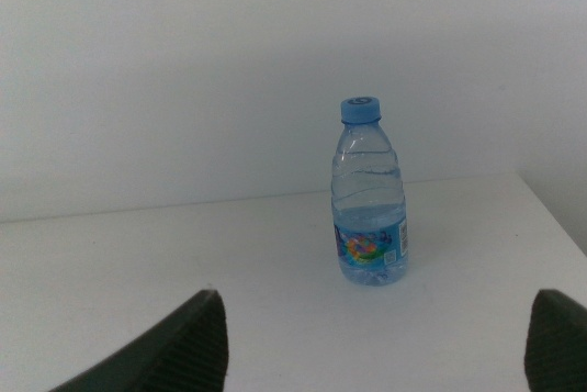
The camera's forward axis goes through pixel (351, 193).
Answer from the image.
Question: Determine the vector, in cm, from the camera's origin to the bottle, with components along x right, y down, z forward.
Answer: [1.3, -1.2, 40.6]

